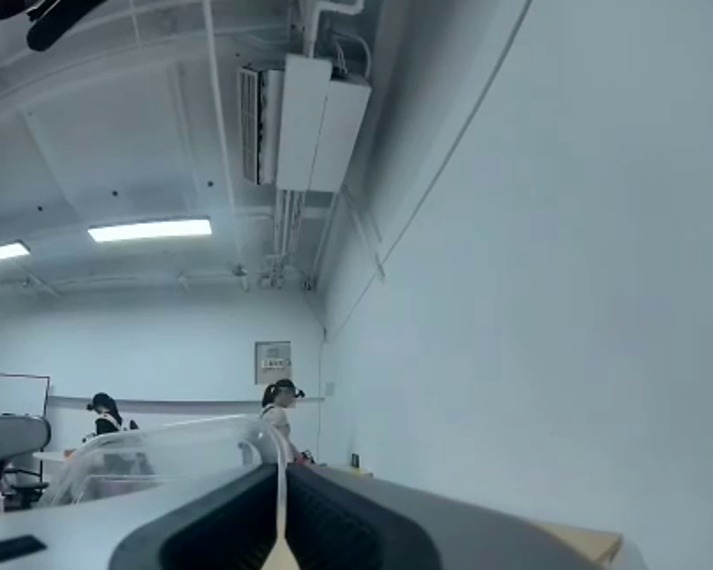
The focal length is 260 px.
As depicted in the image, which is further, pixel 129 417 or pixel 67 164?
pixel 129 417

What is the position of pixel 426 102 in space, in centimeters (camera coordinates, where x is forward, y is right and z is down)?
(140.4, 43.0, -100.8)

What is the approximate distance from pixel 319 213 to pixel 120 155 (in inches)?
82.39

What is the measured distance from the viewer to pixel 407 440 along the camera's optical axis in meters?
1.447

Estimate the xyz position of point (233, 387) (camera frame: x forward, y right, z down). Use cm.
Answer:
(282.3, -147.7, 126.0)

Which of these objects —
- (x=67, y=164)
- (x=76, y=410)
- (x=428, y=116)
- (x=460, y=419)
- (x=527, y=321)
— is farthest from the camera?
(x=76, y=410)

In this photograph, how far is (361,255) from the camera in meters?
2.322

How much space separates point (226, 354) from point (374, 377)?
2.037 metres

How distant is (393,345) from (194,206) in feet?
8.178

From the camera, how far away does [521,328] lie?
876mm

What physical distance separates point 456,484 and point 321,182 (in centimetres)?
214.2

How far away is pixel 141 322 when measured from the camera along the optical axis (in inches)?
107.15

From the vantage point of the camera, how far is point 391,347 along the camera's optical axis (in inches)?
69.50

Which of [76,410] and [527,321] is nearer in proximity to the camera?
[527,321]

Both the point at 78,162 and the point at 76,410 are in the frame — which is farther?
the point at 76,410

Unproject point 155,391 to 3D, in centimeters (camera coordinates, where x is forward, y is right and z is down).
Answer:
(244.0, -242.0, 127.8)

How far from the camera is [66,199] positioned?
1.777 m

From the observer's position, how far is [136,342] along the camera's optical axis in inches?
101.86

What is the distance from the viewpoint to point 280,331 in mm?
3354

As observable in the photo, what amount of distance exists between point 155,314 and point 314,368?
2.297m

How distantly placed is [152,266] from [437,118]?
3396mm

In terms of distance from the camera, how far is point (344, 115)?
1.669 meters

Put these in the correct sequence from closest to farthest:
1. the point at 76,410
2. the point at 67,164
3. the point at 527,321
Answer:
1. the point at 527,321
2. the point at 67,164
3. the point at 76,410
